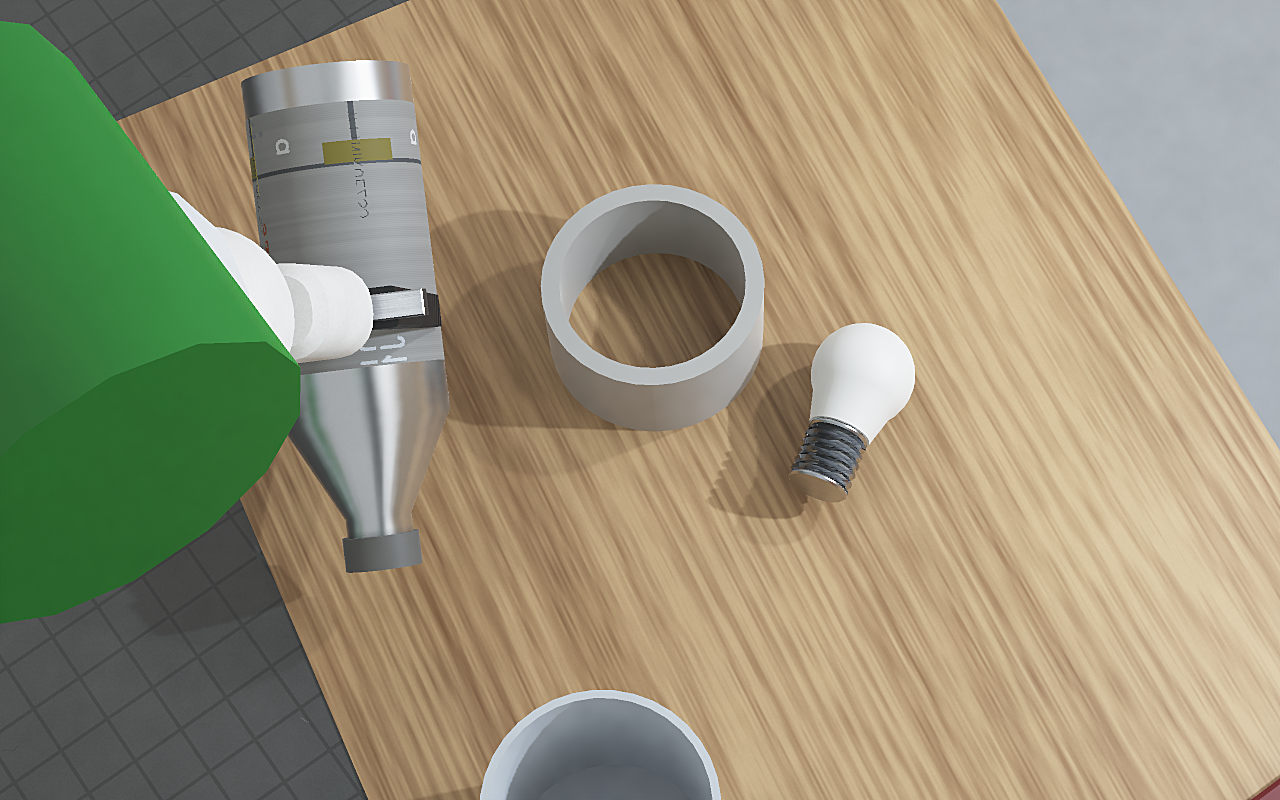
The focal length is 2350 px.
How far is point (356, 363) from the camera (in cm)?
88.7
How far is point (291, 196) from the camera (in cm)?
88.9
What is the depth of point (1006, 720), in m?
0.928
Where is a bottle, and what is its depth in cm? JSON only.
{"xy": [374, 228], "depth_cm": 89.0}
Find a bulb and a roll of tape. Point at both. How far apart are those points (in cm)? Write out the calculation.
Bulb: pixel (850, 405), depth ≈ 94.5 cm
Roll of tape: pixel (650, 232), depth ≈ 99.8 cm
Offset in the image plane ≈ 10.9 cm
Depth offset = 99.8 - 94.5 = 5.3 cm
Straight-line distance = sqrt(offset in the image plane^2 + depth offset^2) = sqrt(10.9^2 + 5.3^2) = 12.1 cm
